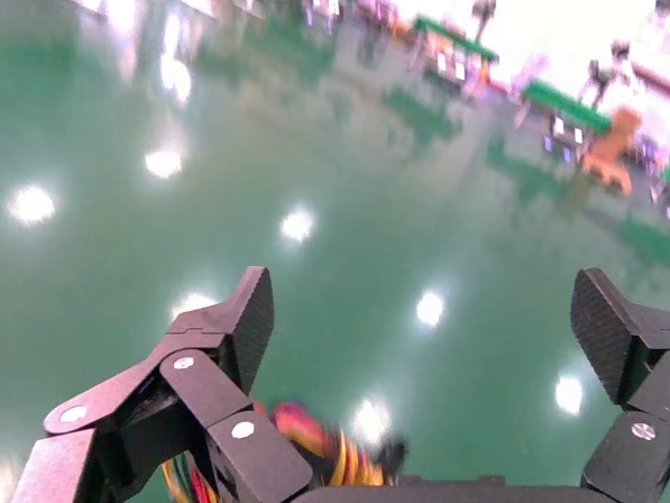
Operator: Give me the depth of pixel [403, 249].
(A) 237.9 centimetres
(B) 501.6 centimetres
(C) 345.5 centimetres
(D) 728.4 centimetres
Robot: (A)
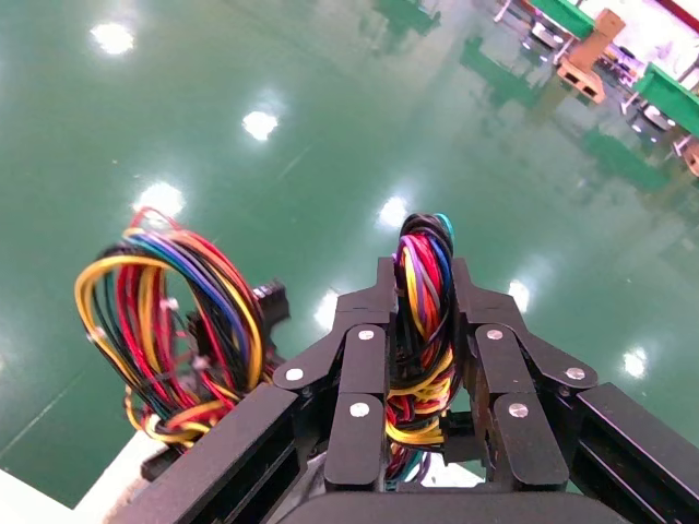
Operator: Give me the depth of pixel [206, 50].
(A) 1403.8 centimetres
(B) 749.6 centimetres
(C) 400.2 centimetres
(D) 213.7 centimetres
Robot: (D)
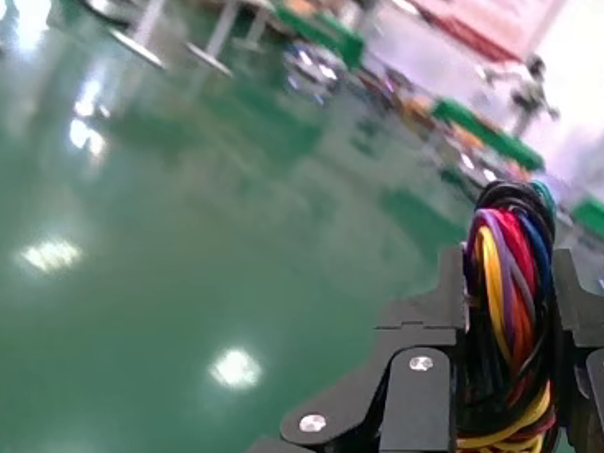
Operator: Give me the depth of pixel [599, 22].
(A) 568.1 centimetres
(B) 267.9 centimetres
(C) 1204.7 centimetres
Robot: (A)
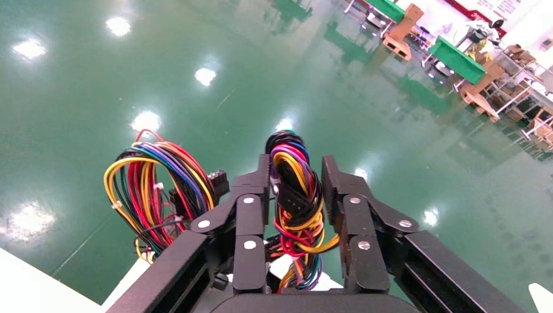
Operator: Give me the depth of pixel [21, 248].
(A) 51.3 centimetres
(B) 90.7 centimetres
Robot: (B)
